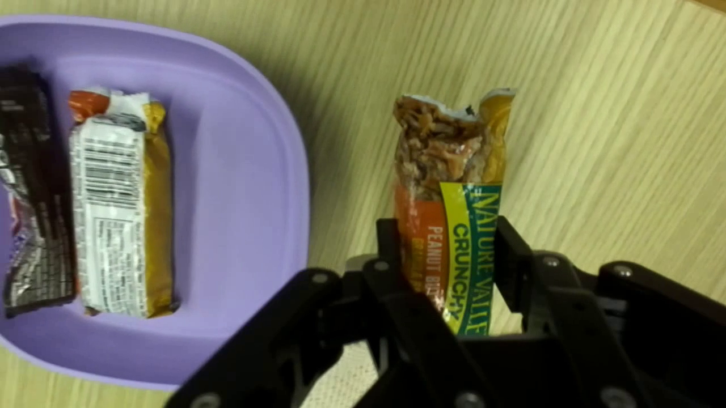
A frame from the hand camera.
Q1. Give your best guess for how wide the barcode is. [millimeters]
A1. 26 millimeters

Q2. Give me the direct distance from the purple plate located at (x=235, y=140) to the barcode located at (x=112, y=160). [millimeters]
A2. 56 millimeters

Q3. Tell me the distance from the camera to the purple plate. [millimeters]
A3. 215 millimeters

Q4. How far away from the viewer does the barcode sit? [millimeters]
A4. 192 millimeters

